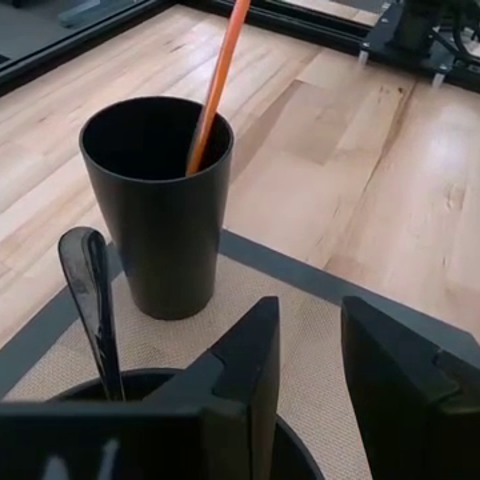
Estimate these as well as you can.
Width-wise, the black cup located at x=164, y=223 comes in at 6 centimetres.
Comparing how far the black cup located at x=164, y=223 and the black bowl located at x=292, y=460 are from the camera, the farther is the black cup.
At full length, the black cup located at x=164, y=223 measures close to 14 centimetres.
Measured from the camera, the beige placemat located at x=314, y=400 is 27 centimetres away.
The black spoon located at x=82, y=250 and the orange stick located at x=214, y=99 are 11 centimetres apart.
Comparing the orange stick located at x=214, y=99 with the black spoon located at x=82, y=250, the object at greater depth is the orange stick.
